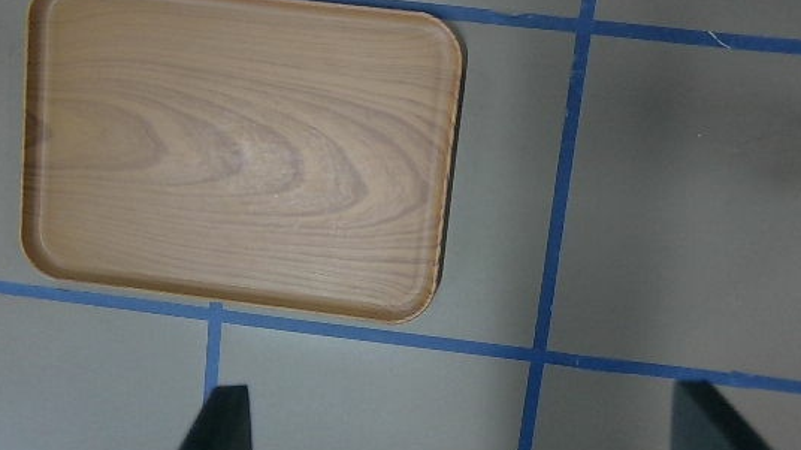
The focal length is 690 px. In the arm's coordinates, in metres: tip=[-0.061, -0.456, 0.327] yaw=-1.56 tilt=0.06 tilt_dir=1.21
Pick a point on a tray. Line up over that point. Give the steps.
Tray: at (244, 148)
Spot straight below the gripper: (451, 188)
Gap right in the image: about -0.151 m
Gap up in the image: about 0.032 m
Image right, in the arm's axes = (cos(yaw), sin(yaw)) = (cos(-1.56), sin(-1.56)) = (0.011, -1.000)
Image up, in the arm's axes = (-sin(yaw), cos(yaw)) = (1.000, 0.011)
Move = gap right * image right + gap up * image up = -0.151 * (0.011, -1.000) + 0.032 * (1.000, 0.011) = (0.030, 0.151) m
New position = tip + move = (-0.061, -0.456) + (0.030, 0.151) = (-0.031, -0.305) m
Distance to move = sqrt(0.030^2 + 0.151^2) = 0.154 m
Lined up before the move (within 0.02 m)? 0.154 >= 0.02, so no
